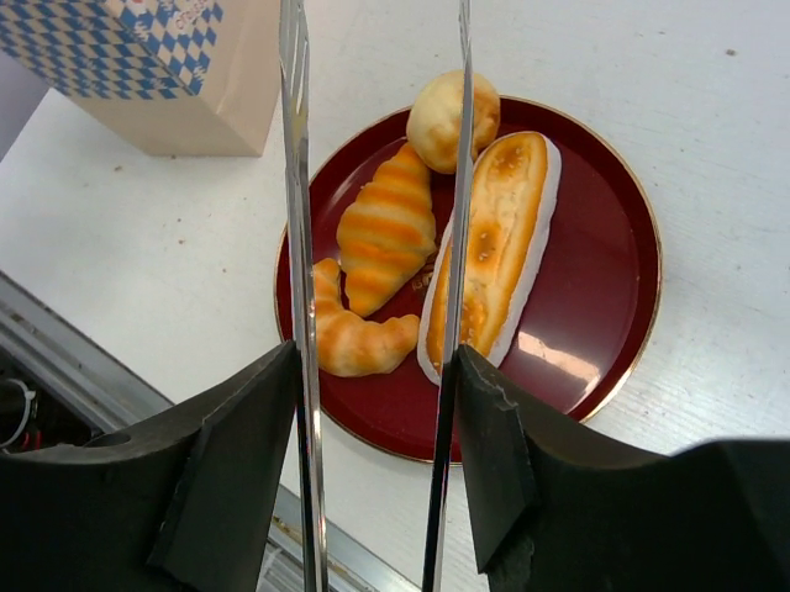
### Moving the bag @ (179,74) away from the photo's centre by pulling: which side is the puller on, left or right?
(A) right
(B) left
(B) left

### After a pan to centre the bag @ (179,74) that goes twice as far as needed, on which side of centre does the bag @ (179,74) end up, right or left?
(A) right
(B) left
(A) right

